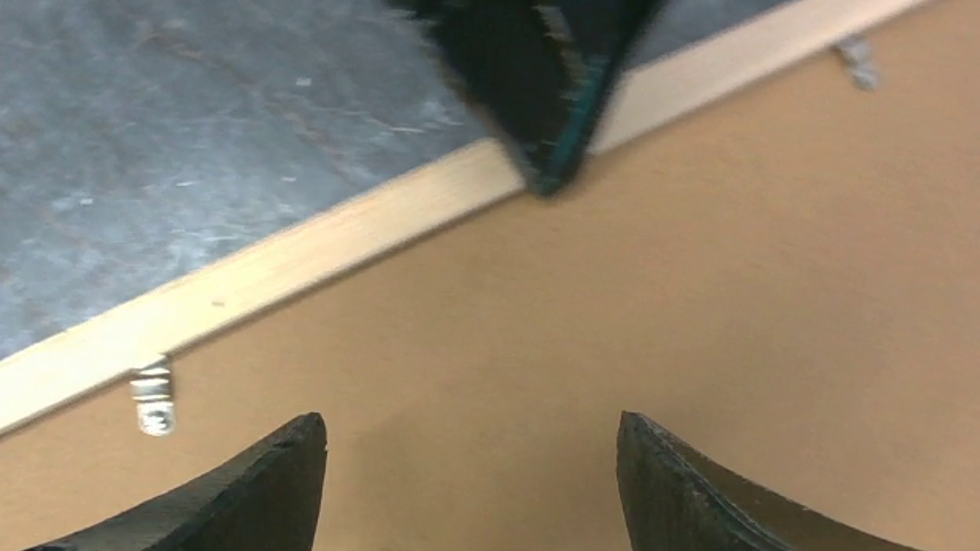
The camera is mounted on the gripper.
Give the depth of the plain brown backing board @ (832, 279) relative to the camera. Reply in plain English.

The plain brown backing board has a depth from the camera of 21.0 cm.

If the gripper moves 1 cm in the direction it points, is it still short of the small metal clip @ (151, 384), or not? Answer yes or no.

Yes.

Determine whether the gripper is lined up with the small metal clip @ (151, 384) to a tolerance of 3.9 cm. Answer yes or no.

No.

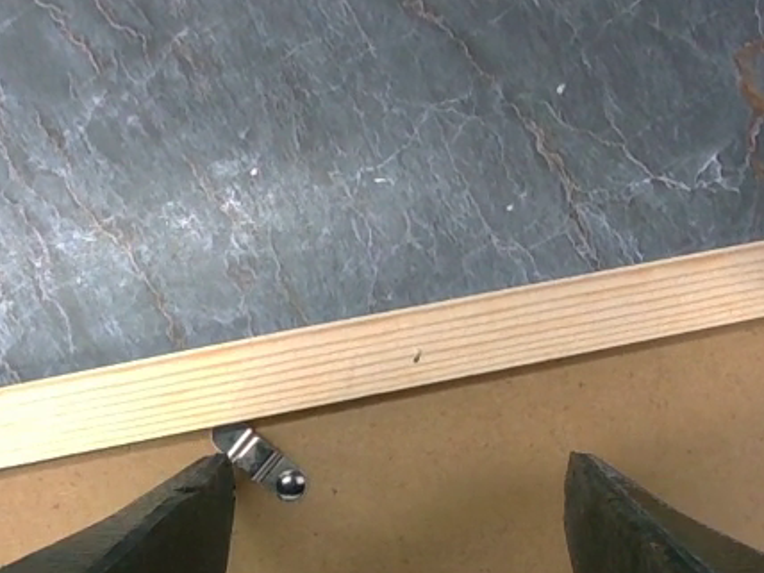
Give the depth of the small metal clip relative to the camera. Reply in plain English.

The small metal clip has a depth from the camera of 15.8 cm.

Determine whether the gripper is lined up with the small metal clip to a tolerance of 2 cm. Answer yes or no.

No.

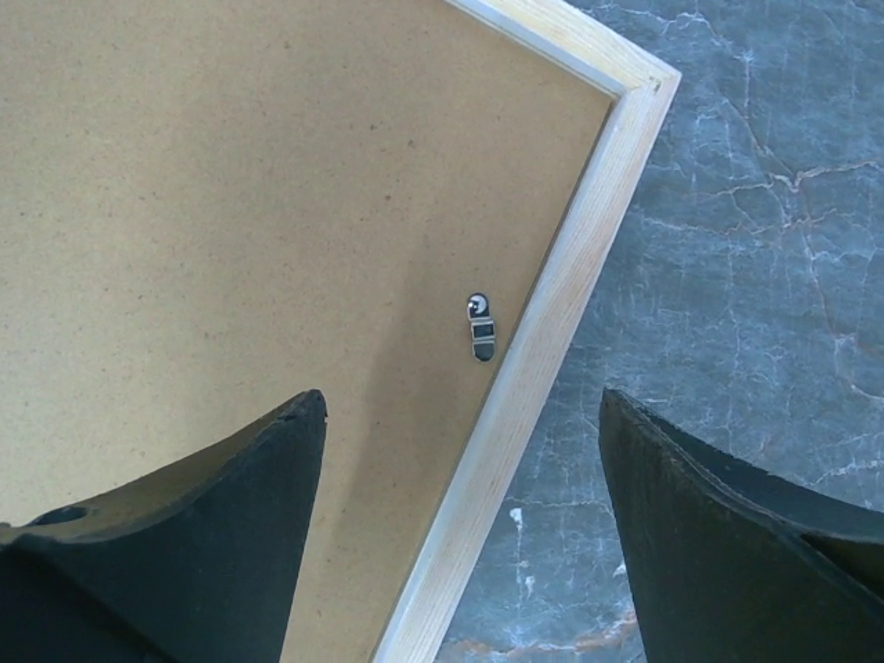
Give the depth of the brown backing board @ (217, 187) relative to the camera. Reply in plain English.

The brown backing board @ (217, 187) has a depth from the camera of 19.1 cm.

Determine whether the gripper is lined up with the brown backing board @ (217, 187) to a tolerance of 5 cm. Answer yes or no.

No.

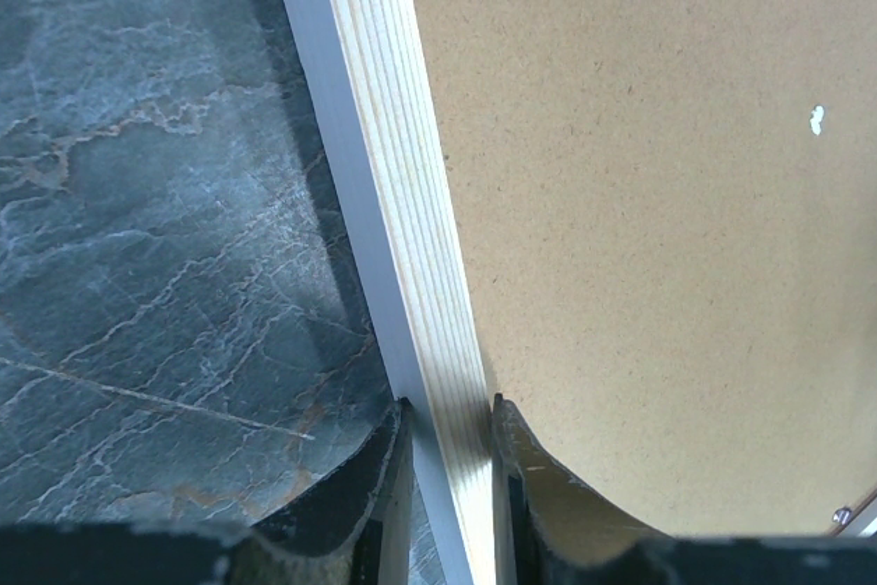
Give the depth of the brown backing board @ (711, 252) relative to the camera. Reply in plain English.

The brown backing board has a depth from the camera of 19.6 cm.

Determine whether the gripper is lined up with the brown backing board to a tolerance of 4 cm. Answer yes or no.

No.

